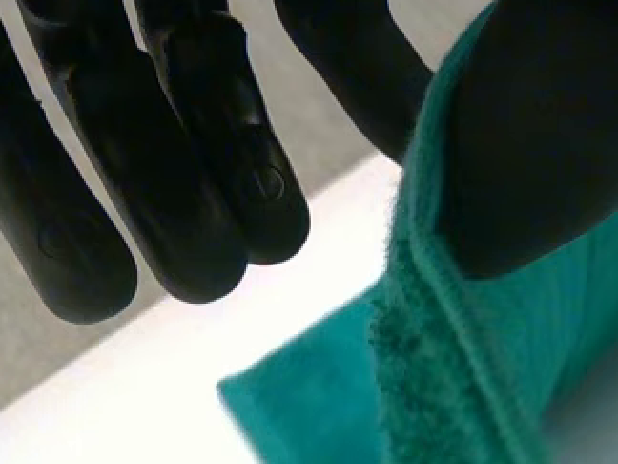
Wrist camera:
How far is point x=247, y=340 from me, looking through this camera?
0.544 metres
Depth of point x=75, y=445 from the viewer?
0.535 metres
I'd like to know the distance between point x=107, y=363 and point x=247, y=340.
0.157 metres
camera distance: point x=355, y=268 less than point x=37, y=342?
Yes
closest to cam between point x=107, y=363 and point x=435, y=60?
Point x=107, y=363
